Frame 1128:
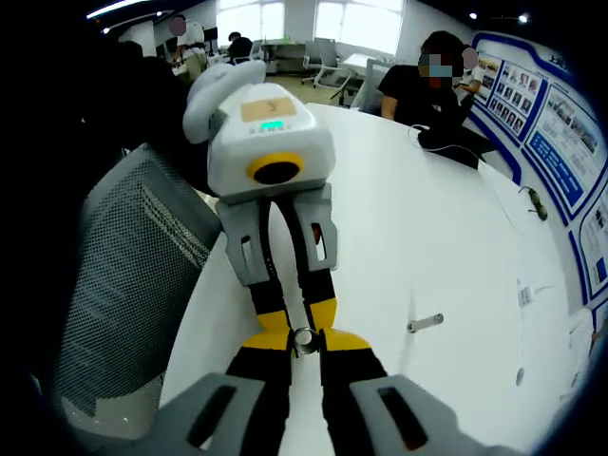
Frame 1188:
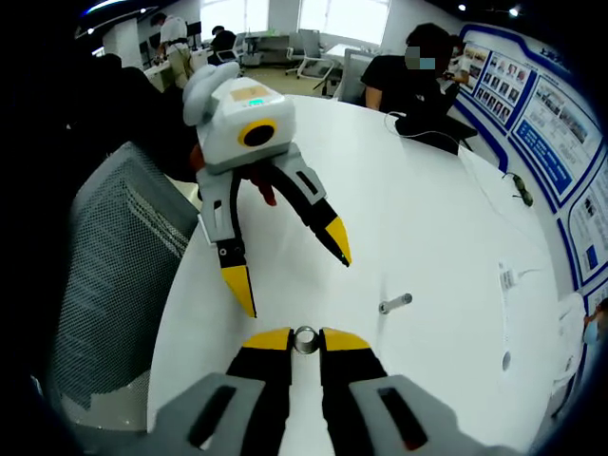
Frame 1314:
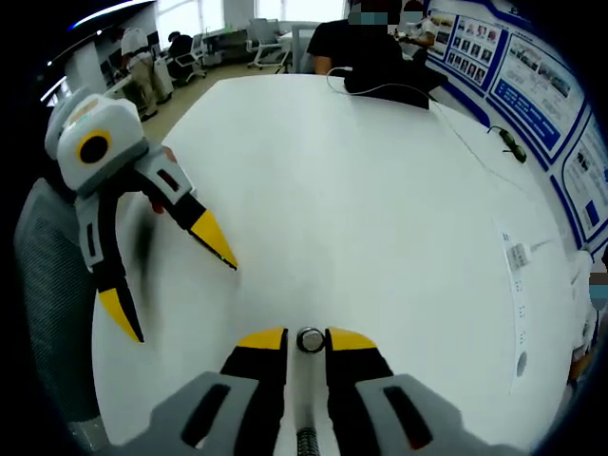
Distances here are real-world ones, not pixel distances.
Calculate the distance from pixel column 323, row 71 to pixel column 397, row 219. 75.6 centimetres
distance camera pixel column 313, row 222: 19.7 centimetres
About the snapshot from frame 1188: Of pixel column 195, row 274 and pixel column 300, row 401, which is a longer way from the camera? pixel column 195, row 274
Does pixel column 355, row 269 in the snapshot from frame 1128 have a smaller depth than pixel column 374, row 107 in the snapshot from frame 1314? yes
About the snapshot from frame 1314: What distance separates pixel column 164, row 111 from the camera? 178.4 centimetres
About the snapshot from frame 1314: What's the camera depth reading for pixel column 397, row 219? 20.4 centimetres
